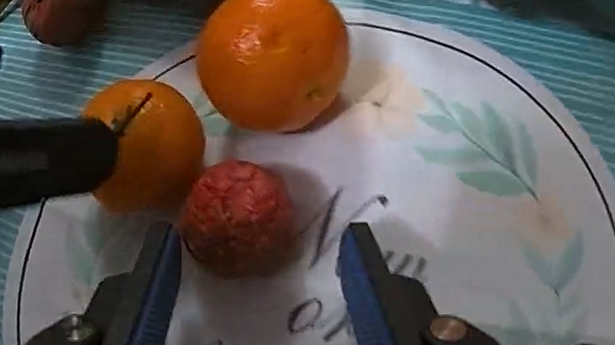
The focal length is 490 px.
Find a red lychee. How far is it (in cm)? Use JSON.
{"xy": [237, 220], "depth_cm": 11.7}
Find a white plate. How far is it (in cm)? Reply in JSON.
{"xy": [537, 164], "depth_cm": 13.3}
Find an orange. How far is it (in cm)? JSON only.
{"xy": [145, 144], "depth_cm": 12.7}
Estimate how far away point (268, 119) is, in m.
0.13
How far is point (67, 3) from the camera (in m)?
0.17
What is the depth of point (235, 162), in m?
0.13
